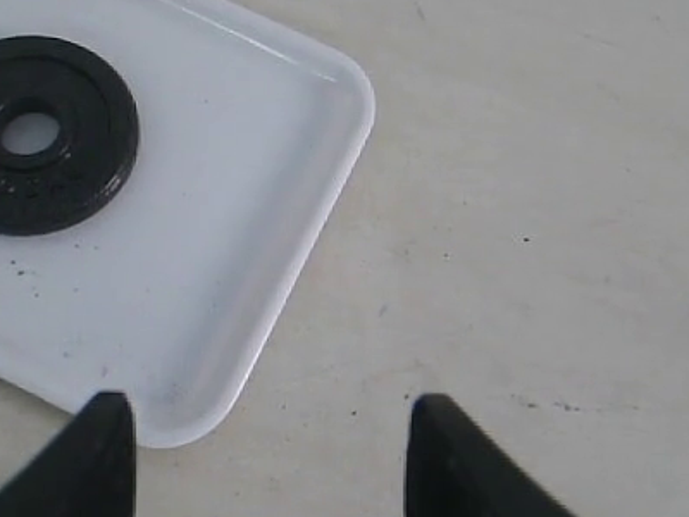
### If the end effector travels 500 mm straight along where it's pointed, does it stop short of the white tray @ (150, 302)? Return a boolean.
false

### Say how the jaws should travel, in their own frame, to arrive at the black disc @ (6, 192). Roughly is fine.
left 112 mm, down 36 mm, forward 229 mm

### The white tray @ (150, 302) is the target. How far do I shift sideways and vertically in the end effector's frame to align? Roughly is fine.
left 54 mm, down 79 mm

